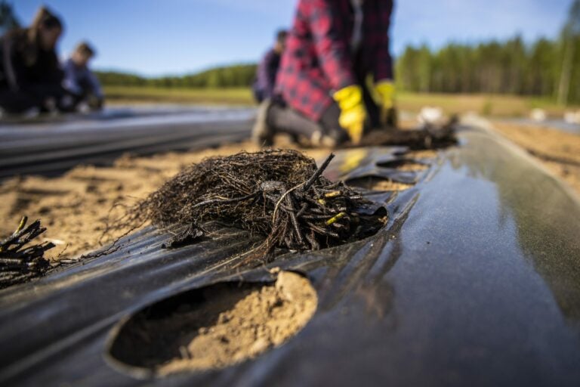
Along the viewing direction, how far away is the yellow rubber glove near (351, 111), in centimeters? I'd say 165.3 centimeters.
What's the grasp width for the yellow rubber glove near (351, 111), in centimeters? Around 9.8 centimeters, I'd say.
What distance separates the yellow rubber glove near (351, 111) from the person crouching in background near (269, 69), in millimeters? Around 1475 millimeters.
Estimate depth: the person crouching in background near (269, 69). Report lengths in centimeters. Around 294.9 centimeters.
